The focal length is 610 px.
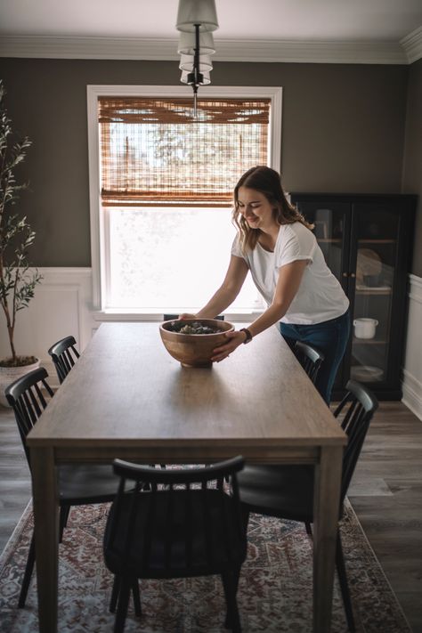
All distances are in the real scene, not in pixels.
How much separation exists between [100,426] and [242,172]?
2.95m

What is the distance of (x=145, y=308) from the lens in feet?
14.7

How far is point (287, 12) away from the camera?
3.43 meters

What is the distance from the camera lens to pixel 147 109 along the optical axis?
4.18 meters

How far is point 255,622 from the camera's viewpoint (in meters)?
2.03

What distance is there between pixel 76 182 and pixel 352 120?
6.50 ft

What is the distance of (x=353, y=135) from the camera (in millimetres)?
4266

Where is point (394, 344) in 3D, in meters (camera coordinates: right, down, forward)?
(1.28, 0.19, 4.23)

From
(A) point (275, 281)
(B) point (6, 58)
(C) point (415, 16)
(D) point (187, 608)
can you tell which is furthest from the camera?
(B) point (6, 58)

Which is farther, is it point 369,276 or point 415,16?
point 369,276

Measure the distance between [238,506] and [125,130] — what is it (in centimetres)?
321

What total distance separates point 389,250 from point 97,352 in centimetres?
242

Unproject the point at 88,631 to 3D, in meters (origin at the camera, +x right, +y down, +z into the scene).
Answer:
(-0.40, 1.02, 1.97)

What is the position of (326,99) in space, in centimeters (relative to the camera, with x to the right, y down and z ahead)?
(80, -151, 422)

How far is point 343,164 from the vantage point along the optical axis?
430 centimetres

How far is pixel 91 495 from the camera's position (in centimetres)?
197

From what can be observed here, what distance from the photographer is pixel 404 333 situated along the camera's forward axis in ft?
14.0

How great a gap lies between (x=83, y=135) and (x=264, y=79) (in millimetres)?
1311

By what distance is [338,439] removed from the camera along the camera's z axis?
1644 millimetres

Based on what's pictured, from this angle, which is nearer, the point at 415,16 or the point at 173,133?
the point at 415,16

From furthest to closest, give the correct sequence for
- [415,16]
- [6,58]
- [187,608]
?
1. [6,58]
2. [415,16]
3. [187,608]

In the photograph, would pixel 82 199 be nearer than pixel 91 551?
No

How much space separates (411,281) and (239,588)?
2600mm
